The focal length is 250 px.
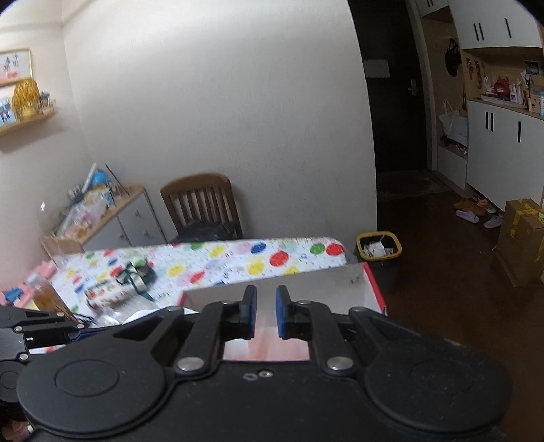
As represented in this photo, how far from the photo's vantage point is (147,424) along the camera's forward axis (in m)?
0.03

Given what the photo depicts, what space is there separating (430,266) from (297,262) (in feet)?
4.29

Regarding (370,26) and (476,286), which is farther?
(370,26)

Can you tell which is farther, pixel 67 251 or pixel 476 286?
pixel 476 286

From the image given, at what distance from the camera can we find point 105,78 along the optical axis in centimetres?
104.5

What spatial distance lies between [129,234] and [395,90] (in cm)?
285.5

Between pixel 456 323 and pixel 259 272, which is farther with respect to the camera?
pixel 456 323

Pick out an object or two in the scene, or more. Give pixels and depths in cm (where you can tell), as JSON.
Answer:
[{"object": "box", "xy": [372, 282], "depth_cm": 30.9}, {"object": "wooden chair", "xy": [204, 204], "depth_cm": 140.1}, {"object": "tea bottle", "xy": [48, 298]}, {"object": "carton", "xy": [524, 235]}, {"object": "yellow bin", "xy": [379, 245], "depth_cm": 129.6}]

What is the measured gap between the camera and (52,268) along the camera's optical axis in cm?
75.5

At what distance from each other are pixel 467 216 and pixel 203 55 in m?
2.24

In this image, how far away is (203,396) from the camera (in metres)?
0.04

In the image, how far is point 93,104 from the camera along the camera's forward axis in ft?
3.70

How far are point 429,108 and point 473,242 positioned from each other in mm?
1659

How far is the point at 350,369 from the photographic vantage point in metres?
0.05

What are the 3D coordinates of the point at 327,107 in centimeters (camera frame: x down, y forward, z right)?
(-59.1, 107.6, 28.7)

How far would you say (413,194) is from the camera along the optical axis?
7.217 feet

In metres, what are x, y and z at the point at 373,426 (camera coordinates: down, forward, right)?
(0.037, 0.035, 0.020)

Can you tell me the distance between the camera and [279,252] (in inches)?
23.58
